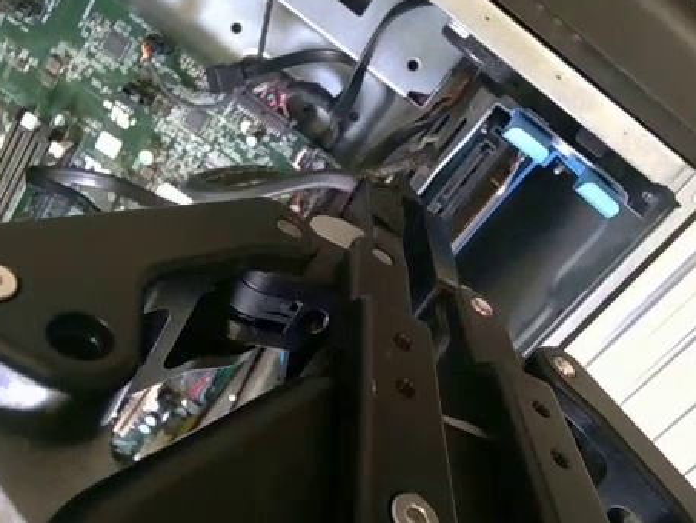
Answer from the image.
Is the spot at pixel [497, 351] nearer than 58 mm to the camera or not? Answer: No
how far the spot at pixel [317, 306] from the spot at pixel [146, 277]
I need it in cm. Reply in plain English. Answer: The estimated distance from the spot at pixel [146, 277] to the spot at pixel [317, 306] is 3.6 cm.
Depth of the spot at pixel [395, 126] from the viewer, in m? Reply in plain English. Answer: The camera sees the spot at pixel [395, 126] at a depth of 0.351 m.
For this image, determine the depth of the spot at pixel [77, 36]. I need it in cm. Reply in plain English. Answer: The spot at pixel [77, 36] appears at a camera distance of 34.1 cm.
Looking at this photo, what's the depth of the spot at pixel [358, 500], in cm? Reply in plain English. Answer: The estimated depth of the spot at pixel [358, 500] from the camera is 6.3 cm.
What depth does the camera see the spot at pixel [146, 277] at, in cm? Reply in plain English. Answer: From the lens, the spot at pixel [146, 277] is about 8.2 cm away.
